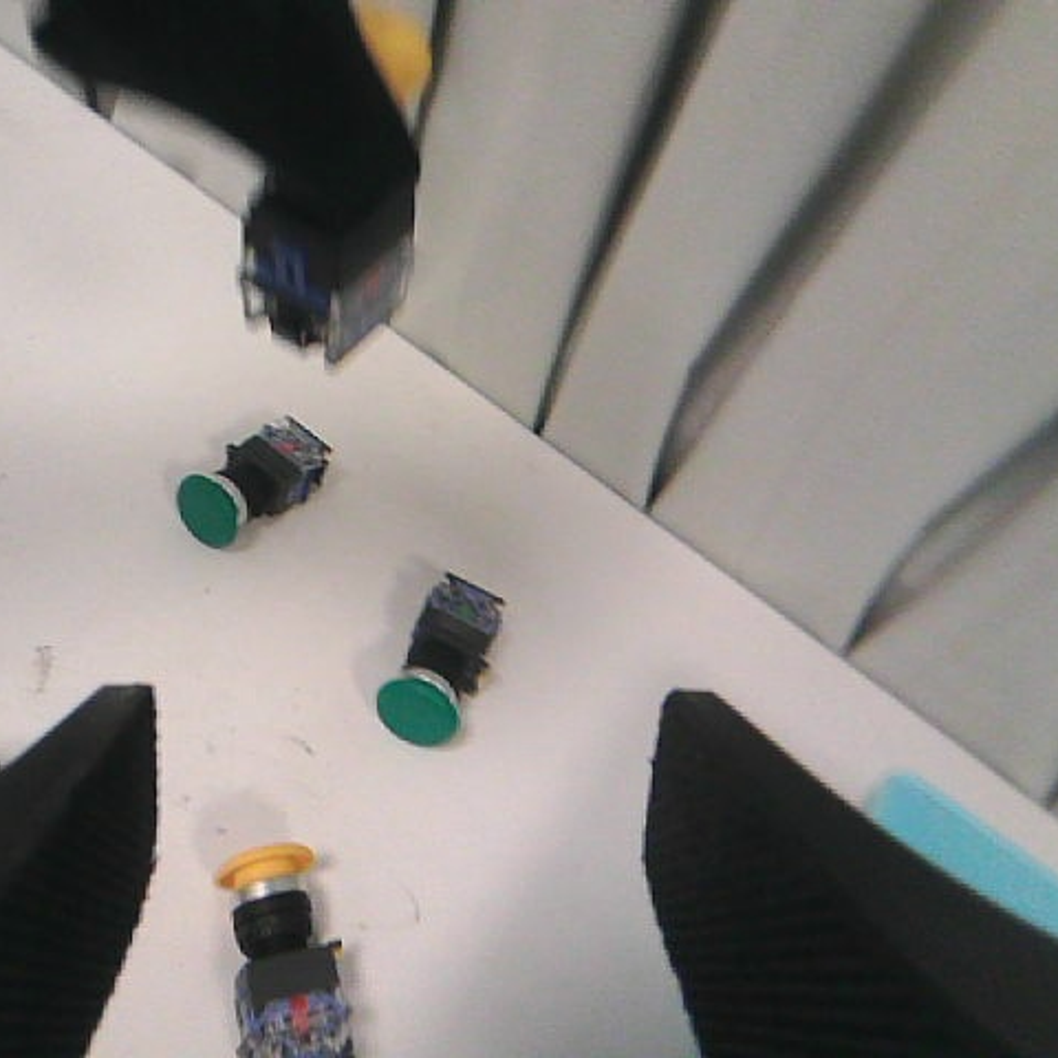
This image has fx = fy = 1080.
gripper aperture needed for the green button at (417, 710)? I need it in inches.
1.5 inches.
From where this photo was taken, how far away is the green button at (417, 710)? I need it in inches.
18.8 inches.
